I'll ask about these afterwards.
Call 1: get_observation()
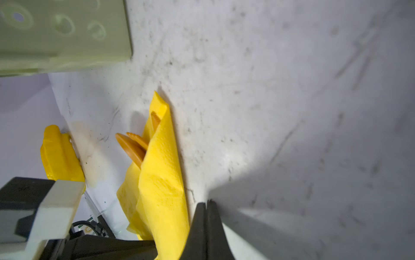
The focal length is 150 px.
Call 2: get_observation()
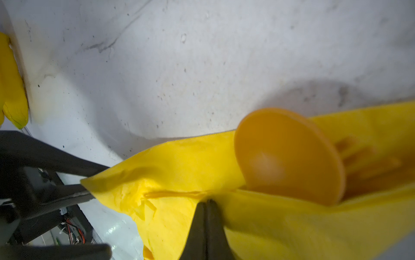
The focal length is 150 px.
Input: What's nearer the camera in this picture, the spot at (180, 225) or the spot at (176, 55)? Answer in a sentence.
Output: Of the two, the spot at (180, 225) and the spot at (176, 55), the one nearest the camera is the spot at (176, 55).
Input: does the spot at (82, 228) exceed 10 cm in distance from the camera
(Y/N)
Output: Y
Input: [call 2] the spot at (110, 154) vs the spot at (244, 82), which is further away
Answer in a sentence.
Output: Of the two, the spot at (110, 154) and the spot at (244, 82), the farther is the spot at (110, 154).
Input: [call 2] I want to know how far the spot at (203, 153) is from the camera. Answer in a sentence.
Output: From where the picture was taken, the spot at (203, 153) is about 8.7 cm away.
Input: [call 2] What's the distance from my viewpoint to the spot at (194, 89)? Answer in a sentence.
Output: In camera coordinates, the spot at (194, 89) has a depth of 8.4 cm.
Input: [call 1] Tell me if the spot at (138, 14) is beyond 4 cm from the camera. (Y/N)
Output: Y
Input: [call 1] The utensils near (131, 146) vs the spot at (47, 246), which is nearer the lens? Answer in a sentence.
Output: Of the spot at (47, 246) and the utensils near (131, 146), the one nearer the lens is the utensils near (131, 146).
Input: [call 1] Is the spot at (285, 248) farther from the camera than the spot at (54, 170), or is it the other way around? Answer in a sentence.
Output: As for the spot at (285, 248) and the spot at (54, 170), the farther away is the spot at (54, 170).
